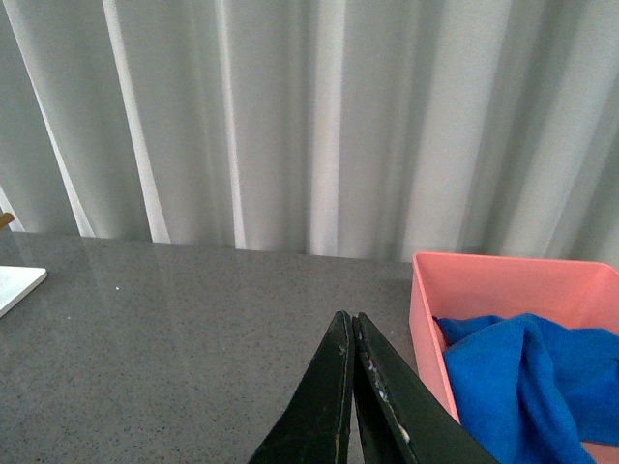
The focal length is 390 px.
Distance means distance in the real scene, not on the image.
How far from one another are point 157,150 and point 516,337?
55.9cm

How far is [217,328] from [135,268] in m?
0.22

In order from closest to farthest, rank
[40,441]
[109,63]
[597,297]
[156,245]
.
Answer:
1. [40,441]
2. [597,297]
3. [109,63]
4. [156,245]

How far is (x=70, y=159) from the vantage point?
63.2 centimetres

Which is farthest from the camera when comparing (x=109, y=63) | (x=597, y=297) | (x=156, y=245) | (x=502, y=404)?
(x=156, y=245)

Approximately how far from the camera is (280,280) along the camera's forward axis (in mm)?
605

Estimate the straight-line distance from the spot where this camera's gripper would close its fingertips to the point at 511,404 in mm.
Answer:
284

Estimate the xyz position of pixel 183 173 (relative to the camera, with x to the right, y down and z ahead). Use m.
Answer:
(-0.214, -0.107, 0.652)

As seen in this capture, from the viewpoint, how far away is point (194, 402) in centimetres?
41.1

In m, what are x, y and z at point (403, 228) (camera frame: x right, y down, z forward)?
(0.160, -0.014, 0.655)

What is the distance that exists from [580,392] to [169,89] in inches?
25.59

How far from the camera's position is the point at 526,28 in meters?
0.49

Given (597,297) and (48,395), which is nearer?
(48,395)

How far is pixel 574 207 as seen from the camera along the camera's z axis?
575mm

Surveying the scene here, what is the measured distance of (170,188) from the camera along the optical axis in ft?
2.15

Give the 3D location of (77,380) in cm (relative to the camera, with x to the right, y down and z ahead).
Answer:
(-26.5, 16.4, 43.6)

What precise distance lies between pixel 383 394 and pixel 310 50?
1.799ft

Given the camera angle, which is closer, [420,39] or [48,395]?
[48,395]

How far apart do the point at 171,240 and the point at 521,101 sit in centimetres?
61.0

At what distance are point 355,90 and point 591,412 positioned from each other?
468mm

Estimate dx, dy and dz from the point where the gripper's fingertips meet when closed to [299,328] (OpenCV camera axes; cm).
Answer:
(-2.1, 9.9, 41.1)

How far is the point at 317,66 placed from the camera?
53.8cm

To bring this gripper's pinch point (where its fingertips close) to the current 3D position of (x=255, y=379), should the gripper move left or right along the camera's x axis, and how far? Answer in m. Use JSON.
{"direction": "left", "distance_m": 0.069}

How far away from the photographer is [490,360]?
33.4cm

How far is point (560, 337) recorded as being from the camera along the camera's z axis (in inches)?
15.01

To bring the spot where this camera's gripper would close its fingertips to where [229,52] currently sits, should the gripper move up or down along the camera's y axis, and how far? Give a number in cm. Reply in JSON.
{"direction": "up", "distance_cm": 27.3}

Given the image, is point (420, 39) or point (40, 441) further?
point (420, 39)
